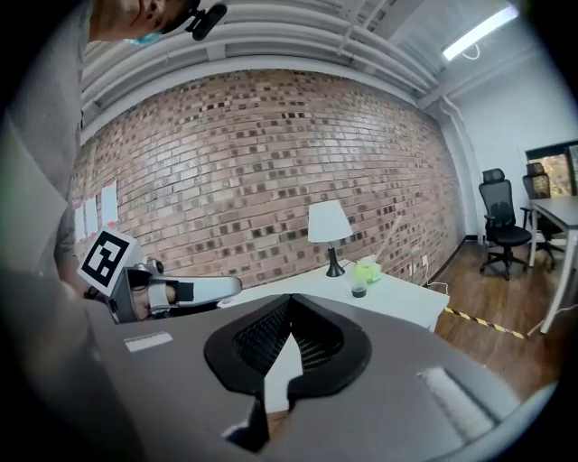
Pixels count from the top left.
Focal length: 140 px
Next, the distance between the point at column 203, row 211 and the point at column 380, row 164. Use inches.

50.8

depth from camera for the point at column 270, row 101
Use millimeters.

741

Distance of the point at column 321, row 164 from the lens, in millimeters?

802

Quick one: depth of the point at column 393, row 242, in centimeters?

92.3

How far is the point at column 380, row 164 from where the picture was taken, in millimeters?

917

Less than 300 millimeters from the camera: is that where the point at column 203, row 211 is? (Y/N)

N

